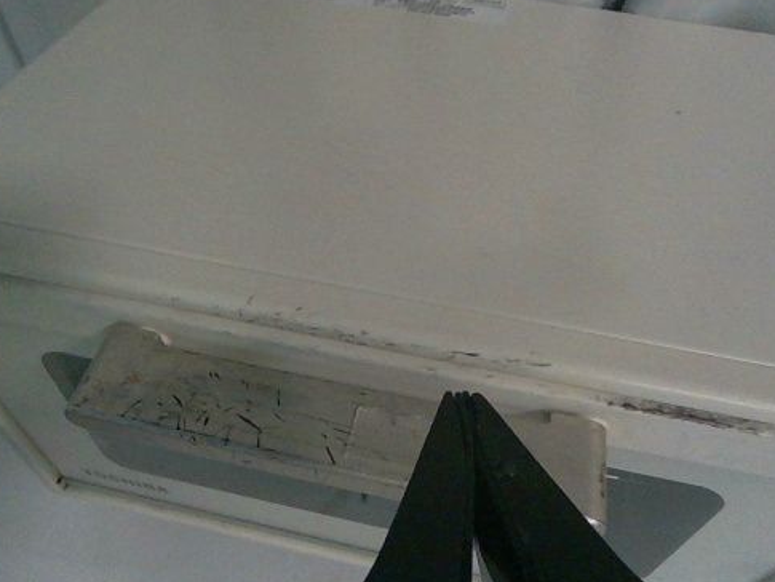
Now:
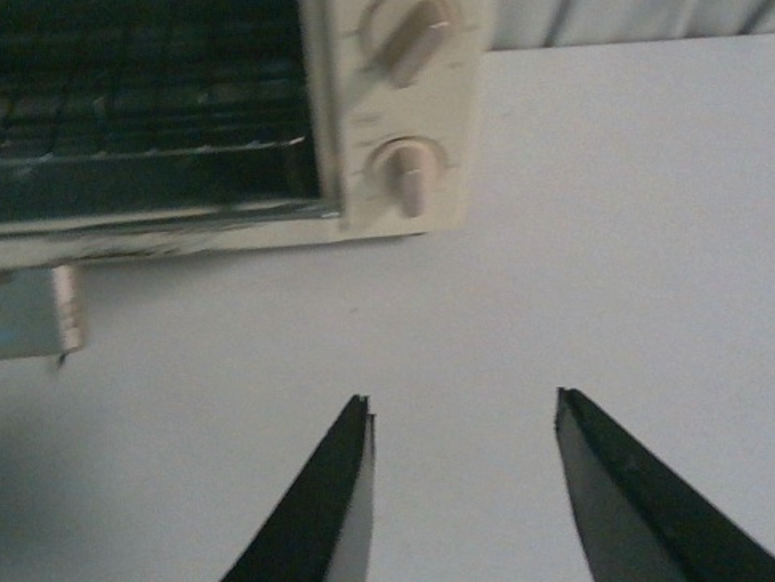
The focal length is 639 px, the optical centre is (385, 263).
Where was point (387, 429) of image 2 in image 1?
out of view
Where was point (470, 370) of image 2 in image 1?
out of view
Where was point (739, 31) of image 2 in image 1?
out of view
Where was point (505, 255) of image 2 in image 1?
out of view
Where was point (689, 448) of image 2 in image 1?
out of view
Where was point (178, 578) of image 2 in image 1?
out of view
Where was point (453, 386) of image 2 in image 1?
out of view
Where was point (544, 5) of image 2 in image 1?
out of view
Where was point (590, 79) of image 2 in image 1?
out of view
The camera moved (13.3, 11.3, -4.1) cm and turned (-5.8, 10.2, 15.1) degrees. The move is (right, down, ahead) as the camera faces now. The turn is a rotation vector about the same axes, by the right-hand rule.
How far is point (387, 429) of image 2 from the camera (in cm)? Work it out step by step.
Same point in image 1: out of view, so can't triangulate
Estimated depth ≈ 31.0 cm
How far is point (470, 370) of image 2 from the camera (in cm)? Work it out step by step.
Same point in image 1: out of view, so can't triangulate
Estimated depth ≈ 33.1 cm
